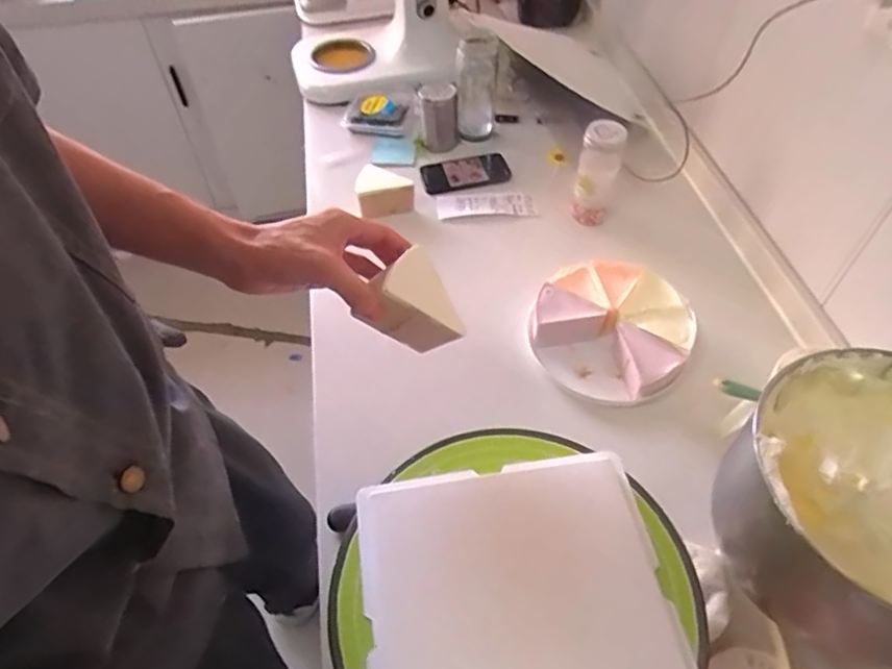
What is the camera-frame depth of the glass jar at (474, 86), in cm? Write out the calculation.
Edge pixels: (479, 32), (474, 141)
Physical span parallel to the image plane ≈ 18.6 cm
Apparent span = √((479 - 474)² + (141 - 32)²) = 109 px
Focal length ≈ 600 px
Distance = focal length × physical span / apparent span = 600 × 18.6 / 109 = 102.4 cm
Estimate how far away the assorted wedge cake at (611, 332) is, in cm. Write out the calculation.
Edge pixels: (527, 332), (696, 332)
Physical span parallel to the image plane ≈ 21.7 cm
Apparent span = 696 - 527 = 169 px
Distance = focal length × physical span / apparent span = 600 × 21.7 / 169 = 77.0 cm
